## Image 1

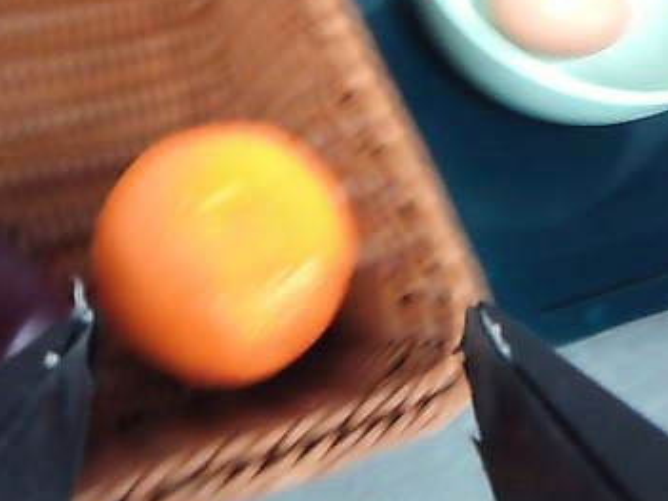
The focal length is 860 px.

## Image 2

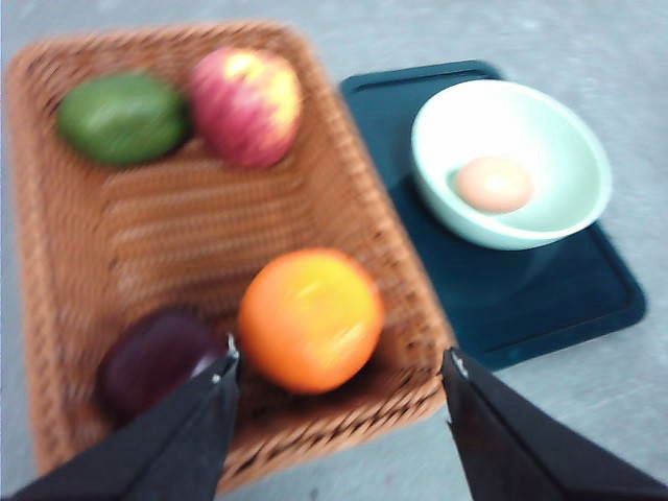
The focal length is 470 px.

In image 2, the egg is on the right.
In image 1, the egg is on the right.
